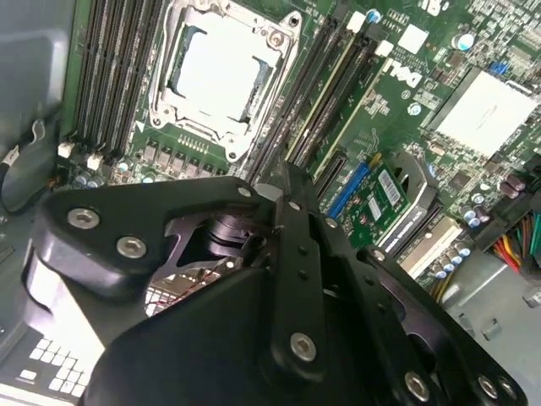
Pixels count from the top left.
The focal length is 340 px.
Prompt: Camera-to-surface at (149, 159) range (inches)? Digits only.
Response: 9.5

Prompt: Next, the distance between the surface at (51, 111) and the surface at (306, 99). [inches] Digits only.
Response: 6.7

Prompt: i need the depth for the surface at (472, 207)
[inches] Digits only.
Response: 9.8

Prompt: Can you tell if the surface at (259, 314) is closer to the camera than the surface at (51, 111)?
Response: Yes

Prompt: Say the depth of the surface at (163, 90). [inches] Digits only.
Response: 8.3

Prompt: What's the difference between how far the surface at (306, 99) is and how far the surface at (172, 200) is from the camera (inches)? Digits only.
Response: 4.8

